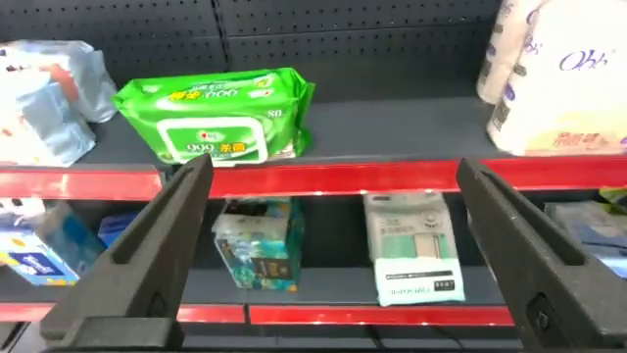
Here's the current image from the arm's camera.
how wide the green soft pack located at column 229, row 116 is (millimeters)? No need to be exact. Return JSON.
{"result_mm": 106}
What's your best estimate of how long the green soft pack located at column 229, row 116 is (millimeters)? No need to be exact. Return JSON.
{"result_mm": 189}
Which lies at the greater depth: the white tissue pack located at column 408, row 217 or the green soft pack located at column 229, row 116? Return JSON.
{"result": "white tissue pack"}
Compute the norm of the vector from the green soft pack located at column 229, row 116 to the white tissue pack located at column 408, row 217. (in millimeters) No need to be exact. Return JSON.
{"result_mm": 474}
